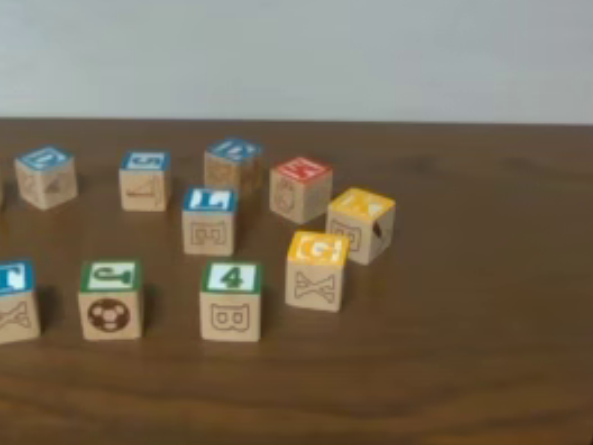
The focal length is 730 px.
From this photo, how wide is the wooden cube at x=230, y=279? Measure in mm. Something like 30 mm.
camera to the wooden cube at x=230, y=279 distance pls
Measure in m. Around 0.37 m.
